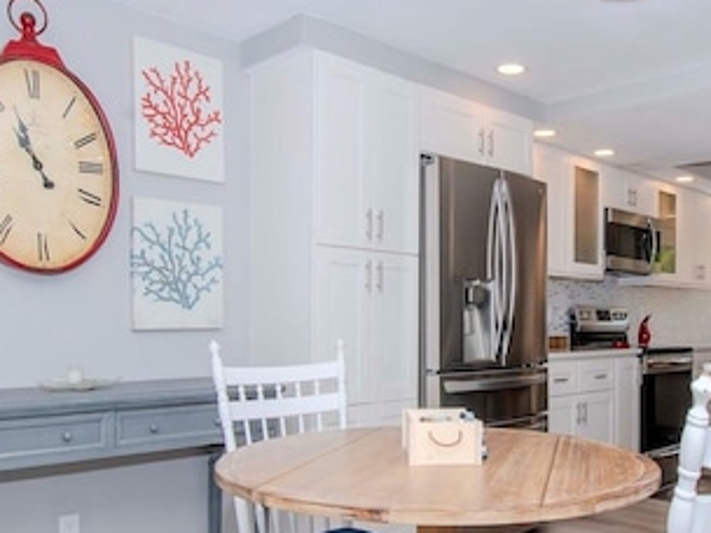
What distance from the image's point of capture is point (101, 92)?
309 cm

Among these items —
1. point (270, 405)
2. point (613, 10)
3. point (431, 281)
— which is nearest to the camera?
point (270, 405)

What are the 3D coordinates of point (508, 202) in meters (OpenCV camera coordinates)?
(0.77, -0.32, 3.67)

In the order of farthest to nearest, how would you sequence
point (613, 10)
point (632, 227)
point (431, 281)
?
point (632, 227) > point (431, 281) > point (613, 10)

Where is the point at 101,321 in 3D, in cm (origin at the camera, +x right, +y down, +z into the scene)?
(-96, 22, 303)

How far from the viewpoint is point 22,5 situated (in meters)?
2.94

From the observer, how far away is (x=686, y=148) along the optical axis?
4488 mm

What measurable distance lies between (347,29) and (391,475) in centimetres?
226

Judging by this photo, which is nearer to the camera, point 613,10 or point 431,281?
point 613,10

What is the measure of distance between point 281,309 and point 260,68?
3.52 feet

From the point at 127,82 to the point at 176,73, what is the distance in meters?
0.22

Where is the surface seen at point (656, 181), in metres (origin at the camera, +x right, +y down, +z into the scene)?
(2.27, -0.64, 5.41)

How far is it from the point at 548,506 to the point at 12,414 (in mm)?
1747

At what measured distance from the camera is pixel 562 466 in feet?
5.18

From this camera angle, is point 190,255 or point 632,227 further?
point 632,227

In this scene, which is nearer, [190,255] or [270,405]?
[270,405]

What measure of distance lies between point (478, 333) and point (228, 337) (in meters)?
1.15

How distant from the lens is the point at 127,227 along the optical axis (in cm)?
310

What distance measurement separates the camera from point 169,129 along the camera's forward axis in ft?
10.6

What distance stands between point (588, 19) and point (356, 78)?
1.00 m

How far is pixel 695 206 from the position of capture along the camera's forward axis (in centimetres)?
583

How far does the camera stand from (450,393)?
3.37 meters

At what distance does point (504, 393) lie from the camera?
140 inches
